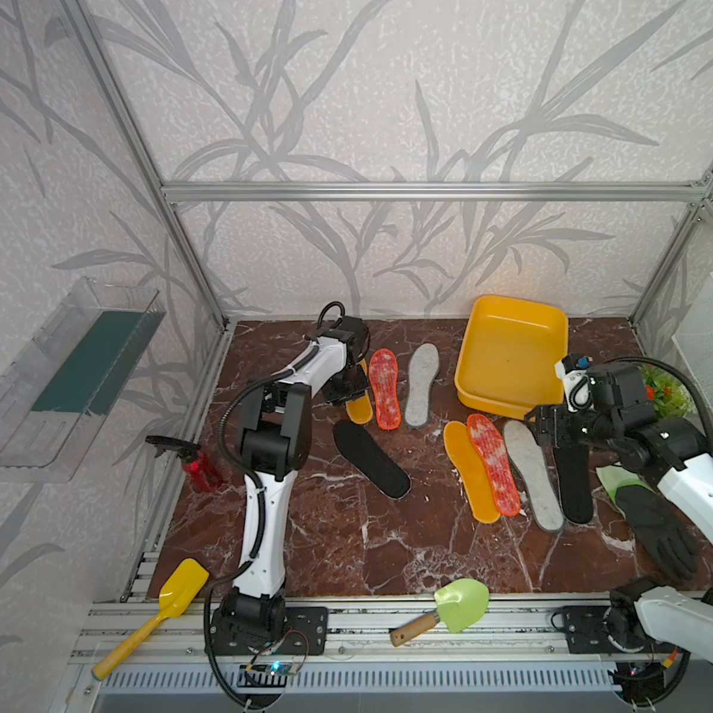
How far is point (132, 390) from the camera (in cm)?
90.8
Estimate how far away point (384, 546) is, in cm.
84.5
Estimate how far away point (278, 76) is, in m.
0.81
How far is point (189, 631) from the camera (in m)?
0.76
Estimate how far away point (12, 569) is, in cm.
63.0
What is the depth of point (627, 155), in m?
0.93
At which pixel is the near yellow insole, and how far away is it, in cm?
(457, 441), 98.4 cm
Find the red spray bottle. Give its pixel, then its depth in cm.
(204, 479), 90.4 cm
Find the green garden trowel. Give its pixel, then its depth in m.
(459, 604), 0.776 m
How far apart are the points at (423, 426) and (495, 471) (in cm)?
19.1
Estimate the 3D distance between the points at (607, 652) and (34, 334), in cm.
104.2
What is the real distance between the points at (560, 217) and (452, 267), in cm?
28.3
